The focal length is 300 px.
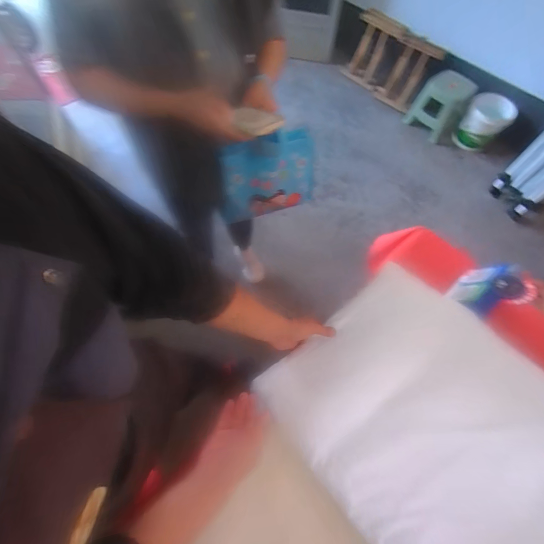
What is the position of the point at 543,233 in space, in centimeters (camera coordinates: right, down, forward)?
(169.1, -23.9, 186.7)

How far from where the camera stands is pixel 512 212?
1974 millimetres

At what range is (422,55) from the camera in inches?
83.83

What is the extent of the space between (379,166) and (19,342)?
234.6 centimetres

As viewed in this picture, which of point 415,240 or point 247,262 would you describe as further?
point 247,262

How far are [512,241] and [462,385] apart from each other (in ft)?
6.135

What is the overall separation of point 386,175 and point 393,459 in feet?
6.491

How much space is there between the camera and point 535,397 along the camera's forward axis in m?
0.605

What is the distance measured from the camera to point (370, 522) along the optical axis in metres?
0.519

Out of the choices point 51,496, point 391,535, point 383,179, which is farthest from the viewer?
point 383,179

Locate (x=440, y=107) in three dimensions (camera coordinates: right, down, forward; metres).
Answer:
(1.218, -1.191, 2.172)

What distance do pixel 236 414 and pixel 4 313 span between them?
1.498ft

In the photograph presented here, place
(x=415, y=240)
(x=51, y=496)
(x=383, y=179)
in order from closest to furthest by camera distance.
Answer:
(x=51, y=496), (x=415, y=240), (x=383, y=179)

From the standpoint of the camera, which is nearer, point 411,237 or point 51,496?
point 51,496

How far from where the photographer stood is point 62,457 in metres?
0.228

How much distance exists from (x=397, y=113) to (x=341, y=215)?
3.509ft

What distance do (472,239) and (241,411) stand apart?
2.277 m

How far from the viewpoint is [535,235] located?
1899 mm

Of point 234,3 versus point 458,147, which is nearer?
point 234,3

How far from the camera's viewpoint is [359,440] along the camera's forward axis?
0.572 metres

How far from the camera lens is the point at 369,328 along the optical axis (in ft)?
2.310

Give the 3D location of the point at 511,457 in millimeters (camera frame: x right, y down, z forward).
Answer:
(444, 343, 556)

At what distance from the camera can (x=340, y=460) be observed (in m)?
0.549
